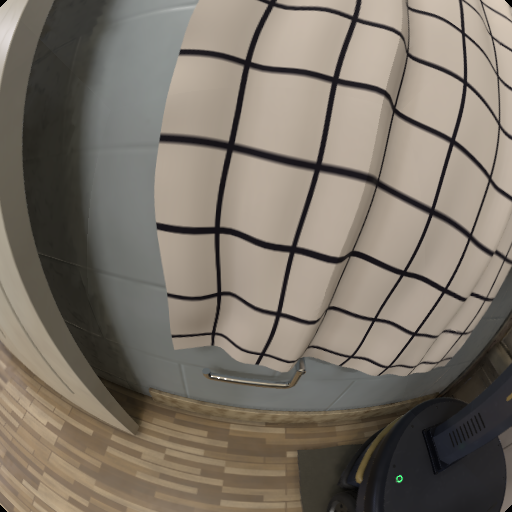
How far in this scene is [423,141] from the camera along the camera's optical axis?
0.137 m

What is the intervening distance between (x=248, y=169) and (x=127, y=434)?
728mm

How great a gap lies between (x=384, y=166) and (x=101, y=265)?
16.26 inches

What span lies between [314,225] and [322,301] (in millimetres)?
76

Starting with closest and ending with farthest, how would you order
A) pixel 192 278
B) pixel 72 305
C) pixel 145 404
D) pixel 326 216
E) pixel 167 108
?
pixel 167 108
pixel 326 216
pixel 192 278
pixel 72 305
pixel 145 404

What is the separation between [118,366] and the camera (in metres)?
0.456

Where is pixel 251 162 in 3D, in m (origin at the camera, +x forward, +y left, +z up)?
(0.160, 0.004, 0.074)

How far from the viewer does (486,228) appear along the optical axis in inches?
5.79

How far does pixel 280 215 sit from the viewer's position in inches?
6.79

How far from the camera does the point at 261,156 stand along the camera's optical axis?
0.156m

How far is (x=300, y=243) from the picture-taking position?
0.611 ft

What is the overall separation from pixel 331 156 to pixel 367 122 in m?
0.041

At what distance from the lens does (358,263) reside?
20.7 cm

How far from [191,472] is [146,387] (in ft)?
0.934

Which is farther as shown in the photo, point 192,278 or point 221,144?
point 192,278

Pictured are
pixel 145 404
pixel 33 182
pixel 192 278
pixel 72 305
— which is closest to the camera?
pixel 192 278

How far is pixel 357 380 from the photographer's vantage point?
0.417m

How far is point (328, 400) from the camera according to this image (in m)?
0.468

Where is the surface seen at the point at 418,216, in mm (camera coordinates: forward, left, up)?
(165, -158, 38)

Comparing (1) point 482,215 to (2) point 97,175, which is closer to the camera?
(1) point 482,215

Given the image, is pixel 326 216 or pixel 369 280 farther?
pixel 369 280

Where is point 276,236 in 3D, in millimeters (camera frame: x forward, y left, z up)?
(181, -17, 17)

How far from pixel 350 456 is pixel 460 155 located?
0.769 meters
